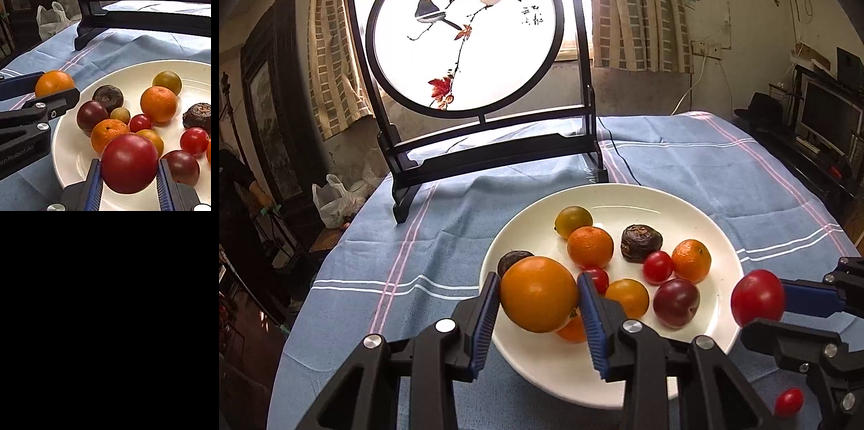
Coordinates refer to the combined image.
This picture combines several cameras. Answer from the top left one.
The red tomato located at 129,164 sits 10.8 cm from the camera.
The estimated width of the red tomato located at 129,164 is 2.8 cm.
